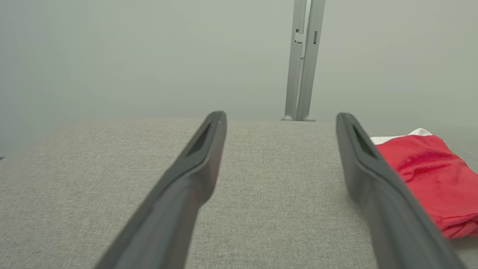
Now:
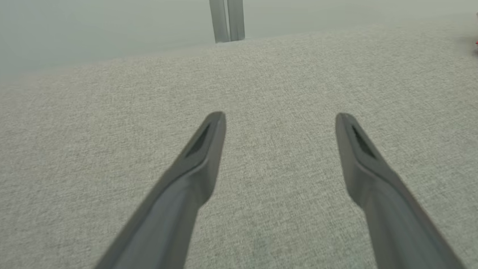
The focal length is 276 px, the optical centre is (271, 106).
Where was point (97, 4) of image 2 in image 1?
[208, 75]
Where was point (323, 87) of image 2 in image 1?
hidden
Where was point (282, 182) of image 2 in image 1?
[328, 221]
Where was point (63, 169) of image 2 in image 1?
hidden
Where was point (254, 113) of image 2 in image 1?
[315, 176]
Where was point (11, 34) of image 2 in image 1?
[145, 85]
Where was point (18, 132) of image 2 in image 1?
[174, 157]
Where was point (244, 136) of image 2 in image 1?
[308, 189]
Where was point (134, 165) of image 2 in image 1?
[242, 191]
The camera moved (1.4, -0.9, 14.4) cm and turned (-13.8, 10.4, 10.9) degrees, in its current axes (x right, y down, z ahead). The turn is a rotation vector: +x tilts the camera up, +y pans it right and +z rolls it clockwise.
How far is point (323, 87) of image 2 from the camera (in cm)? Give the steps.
In image 1: hidden, so can't triangulate
Depth ~ 26.7 cm
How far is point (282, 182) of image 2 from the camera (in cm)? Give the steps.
In image 1: (328, 221)
Lens distortion: small
With the camera's turn undone = (328, 221) rotated by (13.8, -10.4, -10.9) degrees = (288, 140)
Shift in y = 140 - 182 = -42 px
Pixels from centre = 140 - 106 = 34 px
Depth = (focal length * move down - pixels from centre * move ahead) / shift = (276 * (-0.9) - 34 * 14.4) / (-42) = (-248.4 - 489.6) / (-42) = -738 / (-42) = 17.6 cm
